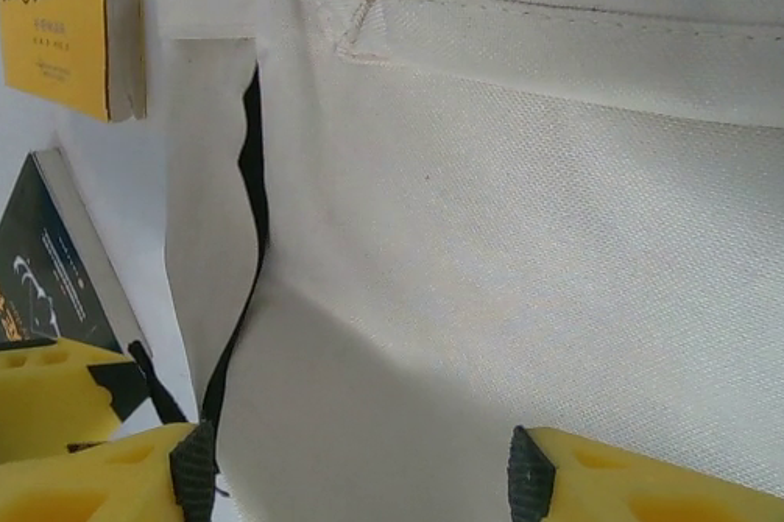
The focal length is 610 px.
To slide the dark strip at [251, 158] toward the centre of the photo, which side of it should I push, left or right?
Left.
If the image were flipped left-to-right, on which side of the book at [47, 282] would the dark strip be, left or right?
Left.
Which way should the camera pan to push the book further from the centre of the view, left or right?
Right.
